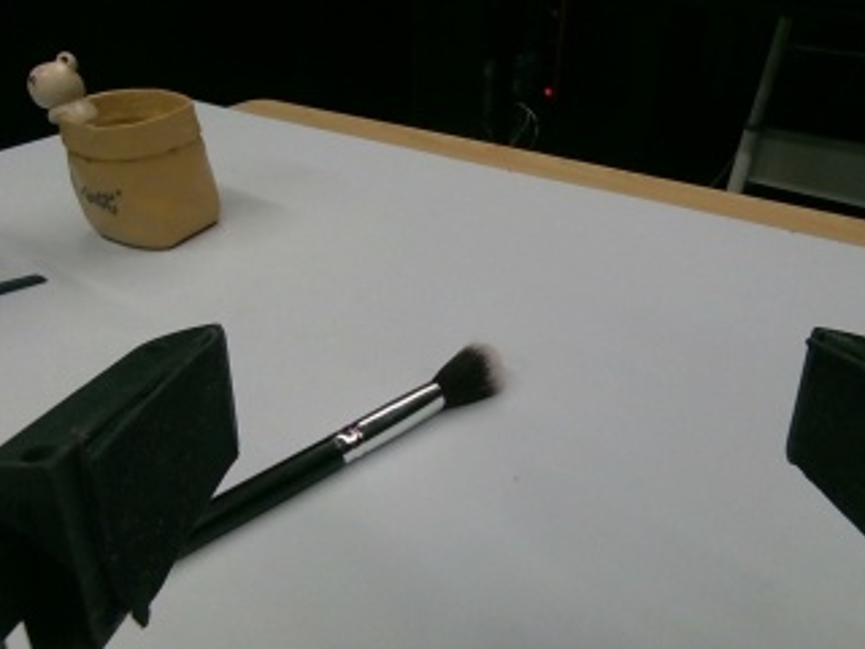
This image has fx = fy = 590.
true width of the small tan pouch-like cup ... 7.9 centimetres
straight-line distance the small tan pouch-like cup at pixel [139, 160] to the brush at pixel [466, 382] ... 23.4 centimetres
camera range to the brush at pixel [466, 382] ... 23.4 centimetres
